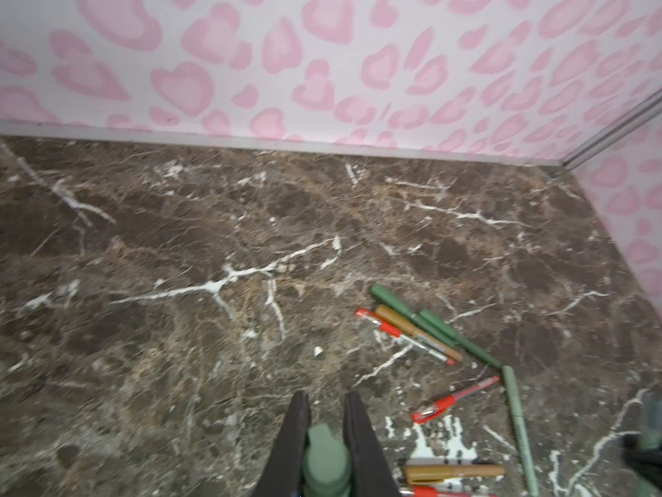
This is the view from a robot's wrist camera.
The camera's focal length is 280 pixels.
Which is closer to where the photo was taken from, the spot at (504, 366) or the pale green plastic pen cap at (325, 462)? pale green plastic pen cap at (325, 462)
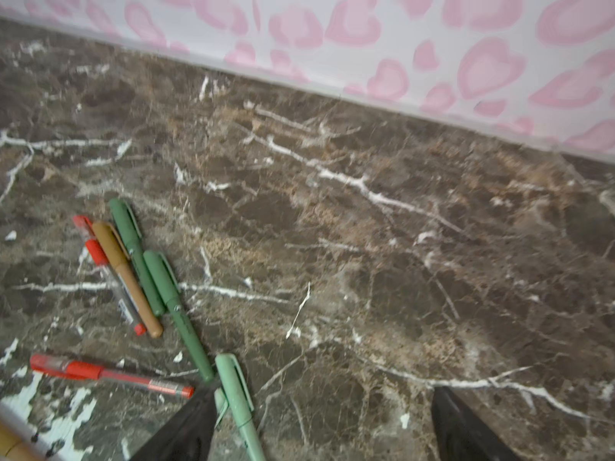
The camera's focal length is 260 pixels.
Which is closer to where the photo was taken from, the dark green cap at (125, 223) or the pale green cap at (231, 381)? pale green cap
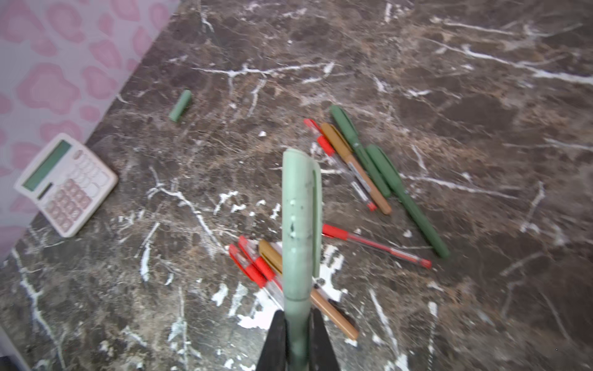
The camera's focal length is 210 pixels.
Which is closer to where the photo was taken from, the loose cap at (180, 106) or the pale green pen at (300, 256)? pale green pen
